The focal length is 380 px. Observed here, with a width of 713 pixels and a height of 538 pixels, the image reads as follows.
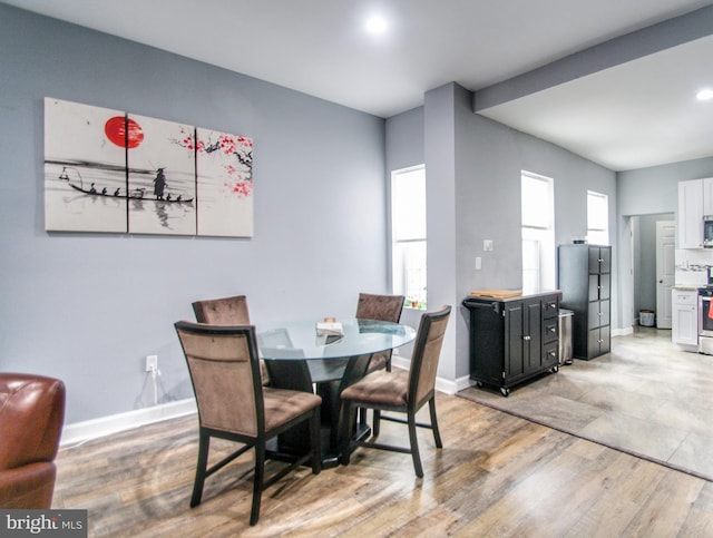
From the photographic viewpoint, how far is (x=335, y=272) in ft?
13.4

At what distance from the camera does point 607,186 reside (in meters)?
6.17

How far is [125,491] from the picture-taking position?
2.07m

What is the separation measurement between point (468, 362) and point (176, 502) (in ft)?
8.90

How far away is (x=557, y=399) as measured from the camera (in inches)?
134

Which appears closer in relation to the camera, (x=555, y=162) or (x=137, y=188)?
(x=137, y=188)

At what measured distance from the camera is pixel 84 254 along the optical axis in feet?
8.83

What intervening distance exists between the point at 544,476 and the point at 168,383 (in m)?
2.77

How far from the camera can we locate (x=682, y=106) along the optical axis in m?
3.69

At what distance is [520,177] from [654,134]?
177 centimetres

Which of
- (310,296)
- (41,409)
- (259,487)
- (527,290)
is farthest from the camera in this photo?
(527,290)

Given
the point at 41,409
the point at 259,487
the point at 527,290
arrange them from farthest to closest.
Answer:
the point at 527,290 > the point at 259,487 > the point at 41,409

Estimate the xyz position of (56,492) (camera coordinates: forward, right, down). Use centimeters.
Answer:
(207, -165, 123)

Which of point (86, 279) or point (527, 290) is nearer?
point (86, 279)

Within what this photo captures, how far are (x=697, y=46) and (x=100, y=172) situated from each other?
14.0ft

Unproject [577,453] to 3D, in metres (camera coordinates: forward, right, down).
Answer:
(2.45, 1.44, 1.20)

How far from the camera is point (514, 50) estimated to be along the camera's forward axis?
3008mm

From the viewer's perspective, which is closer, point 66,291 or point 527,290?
point 66,291

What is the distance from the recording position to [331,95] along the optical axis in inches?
152

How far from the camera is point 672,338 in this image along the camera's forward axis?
5449 mm

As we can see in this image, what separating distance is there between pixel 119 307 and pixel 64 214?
2.45 ft

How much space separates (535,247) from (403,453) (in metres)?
3.62

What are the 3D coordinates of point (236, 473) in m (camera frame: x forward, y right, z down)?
(2.23, -0.71, 1.22)
